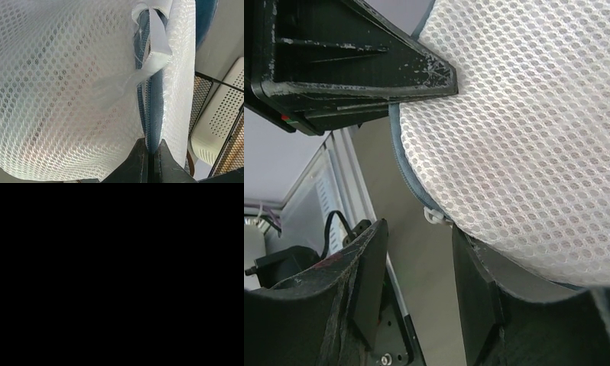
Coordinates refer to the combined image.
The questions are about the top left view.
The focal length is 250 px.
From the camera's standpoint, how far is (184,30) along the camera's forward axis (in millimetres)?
165

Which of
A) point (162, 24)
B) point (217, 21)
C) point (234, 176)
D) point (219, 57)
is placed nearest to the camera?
point (162, 24)

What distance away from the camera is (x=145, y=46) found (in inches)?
5.35

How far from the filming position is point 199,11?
37.4 cm

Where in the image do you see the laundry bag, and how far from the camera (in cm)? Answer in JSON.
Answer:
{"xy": [58, 80], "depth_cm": 15.4}

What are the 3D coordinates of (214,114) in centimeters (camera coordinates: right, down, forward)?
(27.0, 6.8, 69.4)

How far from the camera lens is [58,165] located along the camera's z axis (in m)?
0.165

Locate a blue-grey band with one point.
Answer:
(155, 86)

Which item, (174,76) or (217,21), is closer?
(174,76)

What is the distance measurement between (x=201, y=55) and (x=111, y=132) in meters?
0.455

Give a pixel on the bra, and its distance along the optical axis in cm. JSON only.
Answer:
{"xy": [52, 145], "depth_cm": 15.8}

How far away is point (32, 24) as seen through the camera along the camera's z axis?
166 millimetres

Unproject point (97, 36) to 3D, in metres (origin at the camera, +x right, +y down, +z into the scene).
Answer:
(-0.014, -0.033, 0.153)

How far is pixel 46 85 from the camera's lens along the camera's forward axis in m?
0.155

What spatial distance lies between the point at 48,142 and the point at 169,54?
9.1 centimetres

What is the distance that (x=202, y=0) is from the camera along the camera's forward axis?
367mm

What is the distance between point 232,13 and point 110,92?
1.856 feet

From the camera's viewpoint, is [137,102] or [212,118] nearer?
[137,102]

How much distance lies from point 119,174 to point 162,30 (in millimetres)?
83

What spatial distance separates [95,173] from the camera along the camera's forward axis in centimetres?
17.5
